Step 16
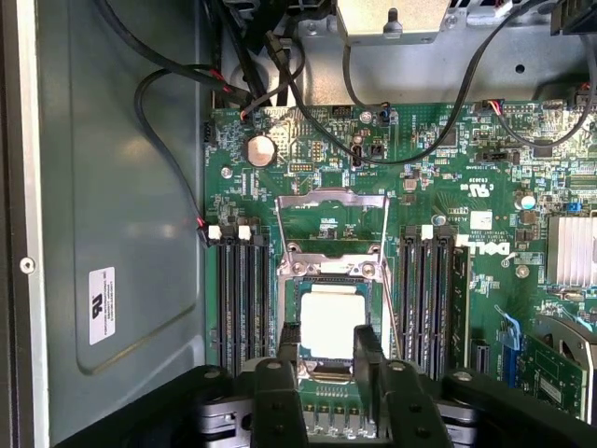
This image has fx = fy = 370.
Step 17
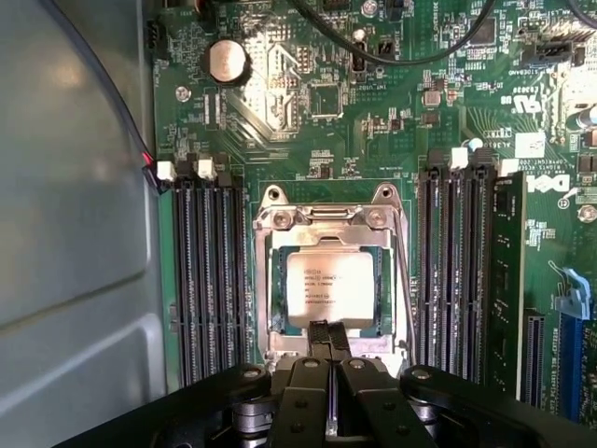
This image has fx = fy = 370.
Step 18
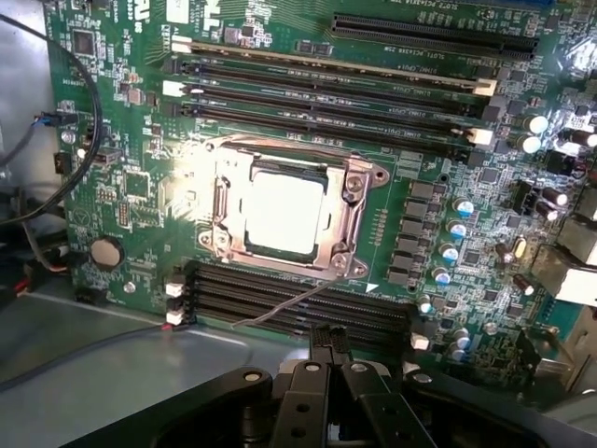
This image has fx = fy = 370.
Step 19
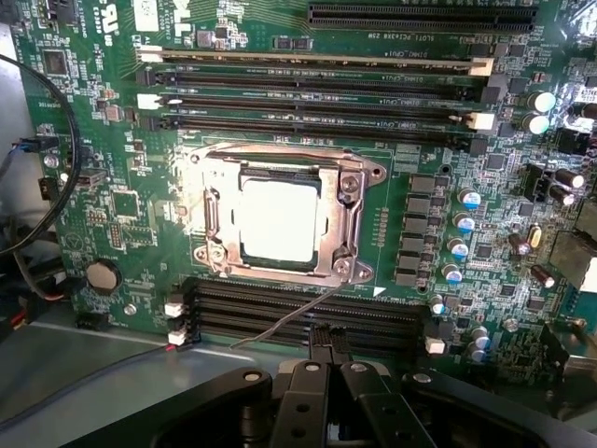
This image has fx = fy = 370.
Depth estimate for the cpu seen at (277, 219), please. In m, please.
0.192 m from the camera.
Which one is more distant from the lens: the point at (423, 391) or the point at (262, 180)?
It's the point at (262, 180).
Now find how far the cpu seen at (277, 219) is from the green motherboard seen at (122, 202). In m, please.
I'd say 0.094 m.
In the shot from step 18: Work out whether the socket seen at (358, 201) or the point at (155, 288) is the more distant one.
The point at (155, 288) is the farther one.
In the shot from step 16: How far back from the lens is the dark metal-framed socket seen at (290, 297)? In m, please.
Estimated at 0.252 m.
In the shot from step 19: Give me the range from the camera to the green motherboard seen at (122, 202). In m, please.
I'd estimate 0.212 m.
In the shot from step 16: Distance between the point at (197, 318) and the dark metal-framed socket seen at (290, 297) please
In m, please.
Straight line: 0.066 m.
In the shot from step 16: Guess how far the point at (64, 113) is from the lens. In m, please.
0.131 m or so.
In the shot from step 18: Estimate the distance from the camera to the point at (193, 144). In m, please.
0.206 m or so.
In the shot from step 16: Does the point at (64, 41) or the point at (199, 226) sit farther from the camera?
The point at (199, 226), I'd say.
